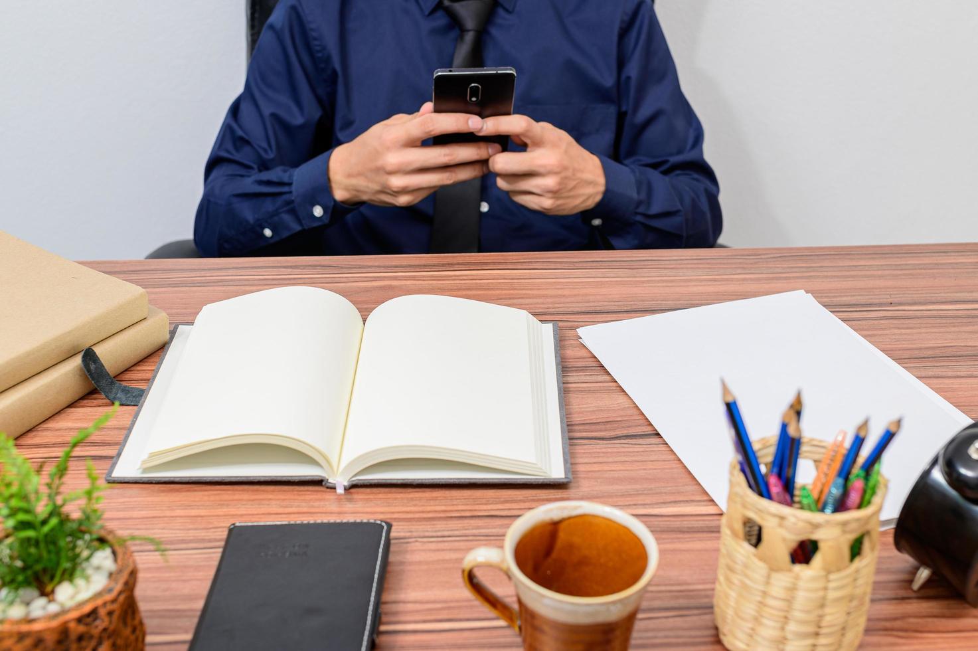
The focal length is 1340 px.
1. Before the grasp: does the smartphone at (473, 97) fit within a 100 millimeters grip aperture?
yes
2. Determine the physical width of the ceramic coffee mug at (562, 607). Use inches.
3.9 inches
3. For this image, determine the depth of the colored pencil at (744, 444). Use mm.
740 millimeters
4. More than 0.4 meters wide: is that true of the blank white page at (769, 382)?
no
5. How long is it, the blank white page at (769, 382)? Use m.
0.304 meters
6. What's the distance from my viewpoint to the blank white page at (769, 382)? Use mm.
1006 millimeters
